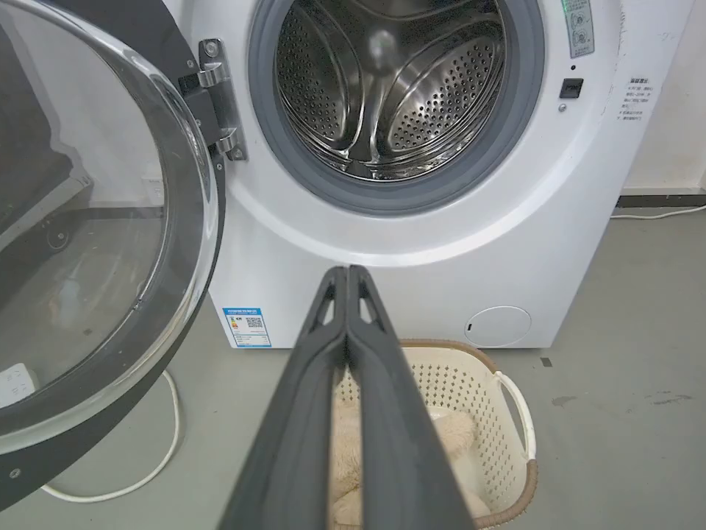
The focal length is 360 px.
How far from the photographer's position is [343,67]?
71.7 centimetres

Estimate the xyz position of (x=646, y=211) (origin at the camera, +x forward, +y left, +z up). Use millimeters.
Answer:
(1021, -868, 157)

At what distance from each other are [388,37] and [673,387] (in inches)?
32.84

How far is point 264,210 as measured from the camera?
51.3 centimetres

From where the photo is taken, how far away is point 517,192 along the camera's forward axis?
0.48 meters

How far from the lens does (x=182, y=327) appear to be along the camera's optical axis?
1.040 ft

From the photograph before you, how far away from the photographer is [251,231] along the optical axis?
1.700 feet

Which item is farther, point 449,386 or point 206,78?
point 449,386

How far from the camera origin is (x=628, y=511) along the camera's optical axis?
1.564 feet

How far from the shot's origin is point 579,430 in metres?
0.57

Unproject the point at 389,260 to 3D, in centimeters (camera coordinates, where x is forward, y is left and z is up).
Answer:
(54.8, -5.5, 0.7)

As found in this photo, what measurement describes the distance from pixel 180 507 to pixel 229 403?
164 millimetres

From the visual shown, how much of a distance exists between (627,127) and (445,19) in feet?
1.42

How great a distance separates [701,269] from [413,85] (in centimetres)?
82.4

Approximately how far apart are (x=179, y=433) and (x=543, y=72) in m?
0.74

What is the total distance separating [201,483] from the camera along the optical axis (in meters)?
0.54

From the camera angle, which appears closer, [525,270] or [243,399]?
[525,270]

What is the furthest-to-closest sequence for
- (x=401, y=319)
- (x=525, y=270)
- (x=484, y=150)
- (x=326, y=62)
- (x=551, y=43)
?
(x=326, y=62) > (x=401, y=319) > (x=525, y=270) > (x=484, y=150) > (x=551, y=43)

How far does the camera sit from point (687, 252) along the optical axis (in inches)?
34.51

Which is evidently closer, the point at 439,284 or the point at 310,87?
the point at 439,284

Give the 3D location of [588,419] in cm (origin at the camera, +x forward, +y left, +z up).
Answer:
(58.1, -38.8, -25.6)

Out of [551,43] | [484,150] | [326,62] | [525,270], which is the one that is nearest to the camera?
[551,43]

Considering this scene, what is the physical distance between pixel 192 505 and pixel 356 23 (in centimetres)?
85.5
